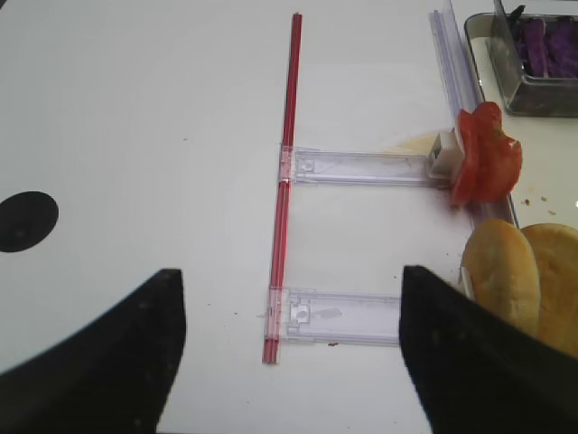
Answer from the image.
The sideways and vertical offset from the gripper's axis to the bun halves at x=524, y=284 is 0.126 meters to the right and 0.061 meters down.
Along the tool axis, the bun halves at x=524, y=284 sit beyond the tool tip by 0.102 meters.
